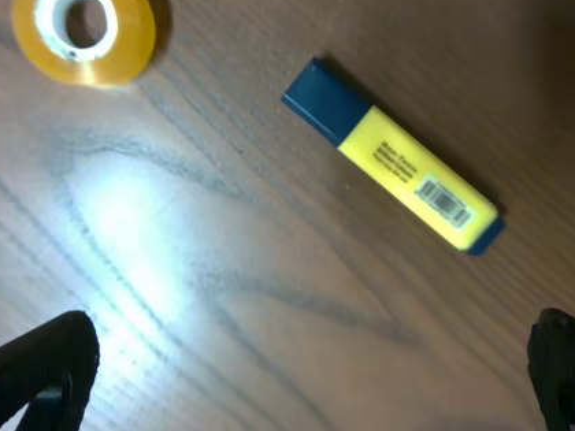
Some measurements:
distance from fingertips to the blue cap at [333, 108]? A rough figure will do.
about 5in
